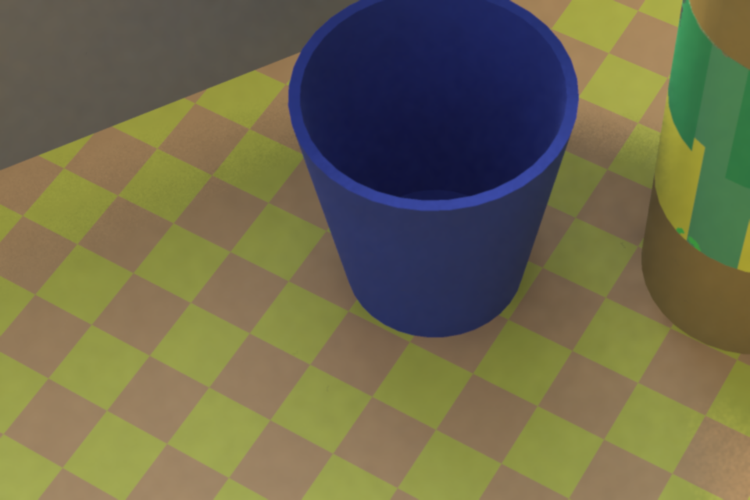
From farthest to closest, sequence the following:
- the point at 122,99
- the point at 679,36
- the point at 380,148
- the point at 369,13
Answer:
the point at 122,99 > the point at 380,148 > the point at 369,13 > the point at 679,36

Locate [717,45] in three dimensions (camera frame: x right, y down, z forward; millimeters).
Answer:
(77, -46, 394)

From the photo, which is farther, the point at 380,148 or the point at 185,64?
the point at 185,64

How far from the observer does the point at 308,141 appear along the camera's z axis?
43.2 cm

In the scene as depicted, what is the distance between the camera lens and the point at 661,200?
1.511 feet

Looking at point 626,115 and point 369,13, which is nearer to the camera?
point 369,13

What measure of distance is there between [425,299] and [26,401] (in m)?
0.11

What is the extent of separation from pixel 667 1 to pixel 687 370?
0.14m

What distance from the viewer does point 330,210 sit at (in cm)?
44.8

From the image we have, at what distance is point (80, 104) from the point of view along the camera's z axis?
0.52 metres

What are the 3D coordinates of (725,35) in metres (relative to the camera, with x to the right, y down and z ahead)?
(0.078, -0.048, 0.390)

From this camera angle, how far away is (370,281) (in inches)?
18.45

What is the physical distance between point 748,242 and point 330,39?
0.12m

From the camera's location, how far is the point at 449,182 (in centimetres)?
50.9

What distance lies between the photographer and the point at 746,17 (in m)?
0.38

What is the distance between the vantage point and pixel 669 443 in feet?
1.53

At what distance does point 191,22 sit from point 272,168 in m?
0.05

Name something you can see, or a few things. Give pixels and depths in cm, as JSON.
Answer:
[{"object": "cup", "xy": [433, 139], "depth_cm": 49.7}]
